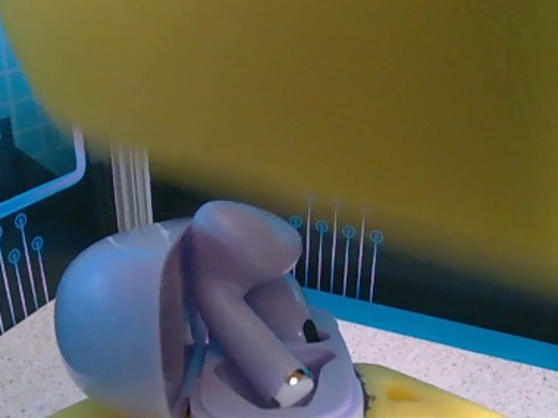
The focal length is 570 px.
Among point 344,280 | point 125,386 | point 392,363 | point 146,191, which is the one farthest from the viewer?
point 146,191

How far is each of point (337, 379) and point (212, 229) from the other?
0.024 metres

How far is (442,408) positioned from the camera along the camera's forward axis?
7.2 centimetres

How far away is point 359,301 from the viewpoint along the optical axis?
0.769 m

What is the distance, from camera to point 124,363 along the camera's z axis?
2.35 inches

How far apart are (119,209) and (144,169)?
0.072 meters

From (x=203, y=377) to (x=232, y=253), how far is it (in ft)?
0.052

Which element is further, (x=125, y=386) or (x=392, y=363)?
(x=392, y=363)

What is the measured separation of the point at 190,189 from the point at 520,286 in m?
0.453

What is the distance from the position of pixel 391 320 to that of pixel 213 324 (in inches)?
26.87

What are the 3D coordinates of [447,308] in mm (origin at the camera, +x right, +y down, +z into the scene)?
(212, 125, 726)

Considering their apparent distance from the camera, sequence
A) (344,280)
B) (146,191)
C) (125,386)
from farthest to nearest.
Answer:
(146,191) → (344,280) → (125,386)

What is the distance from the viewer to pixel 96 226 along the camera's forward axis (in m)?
0.808

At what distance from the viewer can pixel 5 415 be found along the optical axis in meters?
0.559

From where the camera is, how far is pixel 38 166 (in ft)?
2.265

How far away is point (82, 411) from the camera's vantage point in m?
0.070

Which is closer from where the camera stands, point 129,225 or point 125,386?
point 125,386

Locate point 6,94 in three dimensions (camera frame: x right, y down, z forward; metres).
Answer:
(-0.304, -0.128, 0.627)

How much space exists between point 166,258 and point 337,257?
0.707 metres

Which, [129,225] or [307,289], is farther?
[129,225]

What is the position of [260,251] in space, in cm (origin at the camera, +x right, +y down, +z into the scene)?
(-0.2, 0.5, 7.4)

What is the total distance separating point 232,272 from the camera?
0.073 metres

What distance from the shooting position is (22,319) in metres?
0.708
